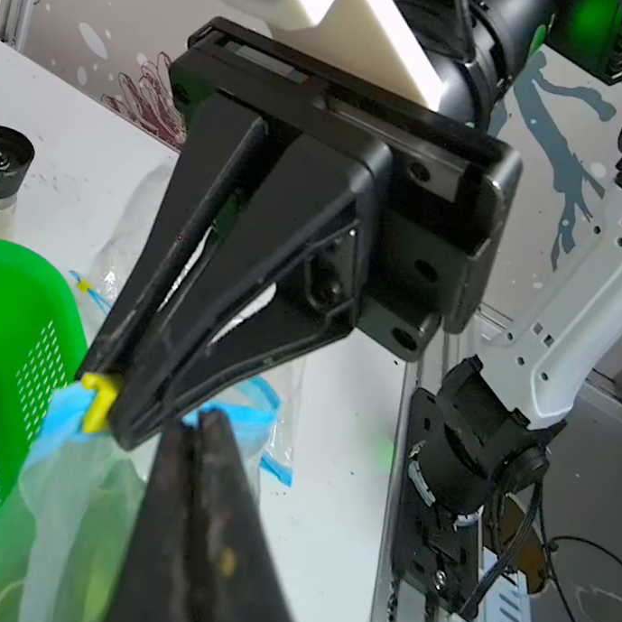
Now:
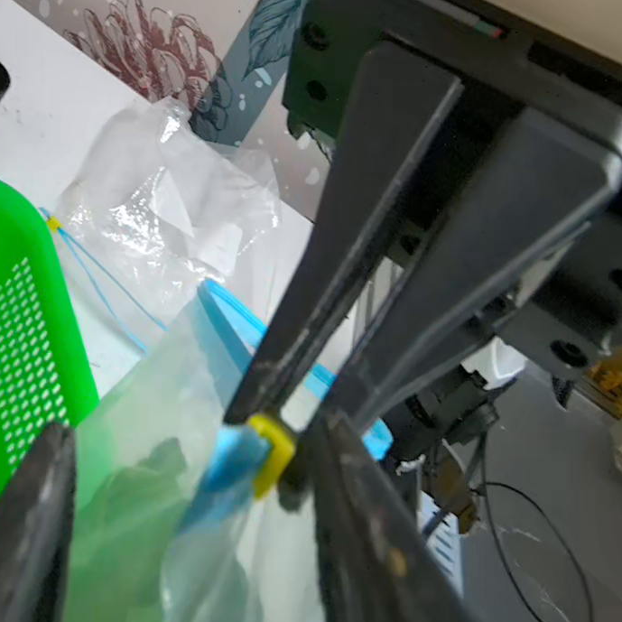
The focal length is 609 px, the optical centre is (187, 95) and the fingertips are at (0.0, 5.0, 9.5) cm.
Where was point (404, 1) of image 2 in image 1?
[237, 61]
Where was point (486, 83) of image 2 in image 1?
[279, 119]
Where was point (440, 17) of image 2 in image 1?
[261, 71]
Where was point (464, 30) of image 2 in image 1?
[277, 79]
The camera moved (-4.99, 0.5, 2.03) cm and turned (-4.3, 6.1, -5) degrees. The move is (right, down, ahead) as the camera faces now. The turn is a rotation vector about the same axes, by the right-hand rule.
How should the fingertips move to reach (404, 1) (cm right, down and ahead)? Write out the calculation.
Same point in image 1: (237, 61)
Lens distortion: small
With the camera's turn undone = (237, 61) rotated by (4.3, -6.1, 5) degrees = (177, 17)
Disparity in x = 177 - 404 = -227 px
Pixels from centre = 177 - 187 = -10 px
Depth = (focal length × move right - pixels from centre × move ahead) / disparity = (609 × (-4.99) - (-10) × 2.03) / (-227) = (-3038.91 - (-20.3)) / (-227) = -3018.61 / (-227) = 13.3 cm
Right of the camera ≈ 4.8 cm
Down from the camera ≈ -1.9 cm
Offset = (right, down, depth) - fingertips = (4.8, -1.9, 13.3) - (0.0, 5.0, 9.5) = (4.8, -6.9, 3.8) cm
Between the fingers? no
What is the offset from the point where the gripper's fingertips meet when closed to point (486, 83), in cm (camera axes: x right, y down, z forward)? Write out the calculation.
Same point in image 1: (279, 119)
Lens distortion: small
With the camera's turn undone = (279, 119) rotated by (4.3, -6.1, 5) degrees = (213, 78)
Disparity in x = 213 - 486 = -273 px
Pixels from centre = 213 - 187 = 26 px
Depth = (focal length × move right - pixels from centre × move ahead) / disparity = (609 × (-4.99) - 26 × 2.03) / (-273) = (-3038.91 - 52.78) / (-273) = -3091.69 / (-273) = 11.3 cm
Right of the camera = (x - centre x) × depth / focal length = (486 - 187) × 11.3 / 609 = 5.5 cm
Down from the camera = (y - centre y) × depth / focal length = (83 - 95) × 11.3 / 609 = -0.2 cm
Offset = (right, down, depth) - fingertips = (5.5, -0.2, 11.3) - (0.0, 5.0, 9.5) = (5.5, -5.2, 1.8) cm
Between the fingers? no
